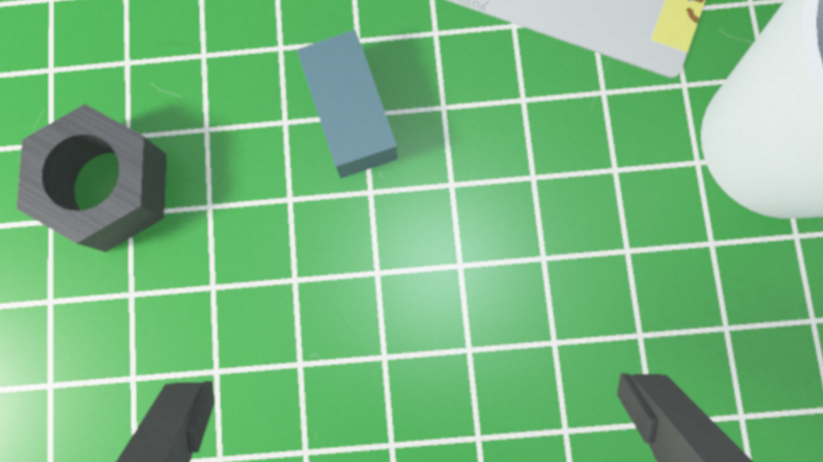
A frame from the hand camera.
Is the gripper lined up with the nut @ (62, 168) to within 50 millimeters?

no

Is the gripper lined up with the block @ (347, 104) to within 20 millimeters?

no

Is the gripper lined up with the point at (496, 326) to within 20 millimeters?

no

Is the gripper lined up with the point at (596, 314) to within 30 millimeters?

no

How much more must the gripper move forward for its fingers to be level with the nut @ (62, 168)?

approx. 0.103 meters

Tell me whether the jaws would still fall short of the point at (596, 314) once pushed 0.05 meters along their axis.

yes

